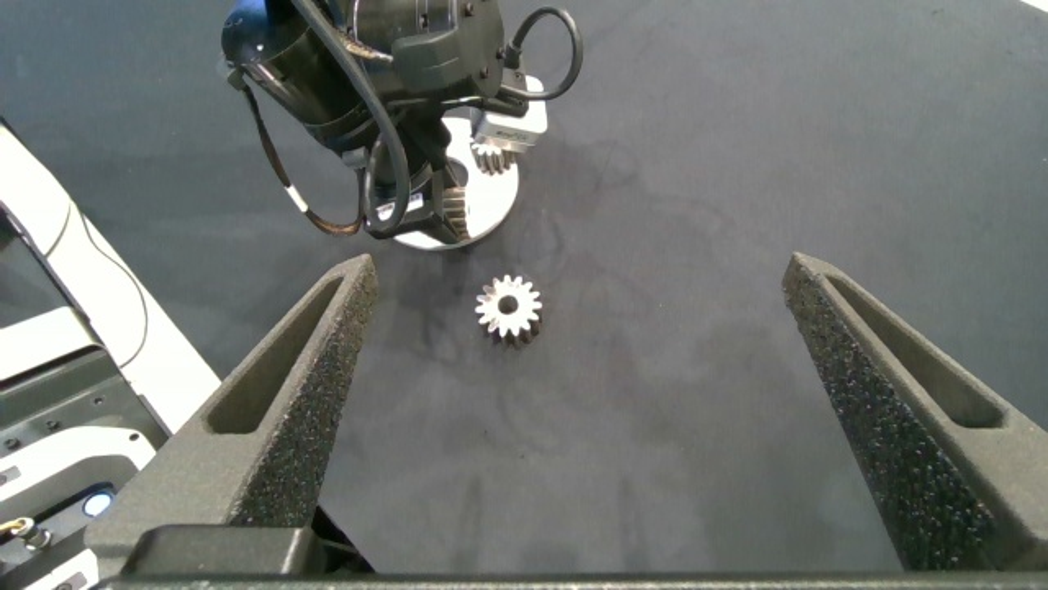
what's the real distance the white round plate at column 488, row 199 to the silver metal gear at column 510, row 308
~10.3 cm.

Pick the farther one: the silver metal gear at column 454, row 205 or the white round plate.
The white round plate.

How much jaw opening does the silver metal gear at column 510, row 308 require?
~4.9 cm.

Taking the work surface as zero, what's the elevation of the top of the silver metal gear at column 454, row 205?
~9.3 cm.

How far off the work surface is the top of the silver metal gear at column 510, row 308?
~1.6 cm.

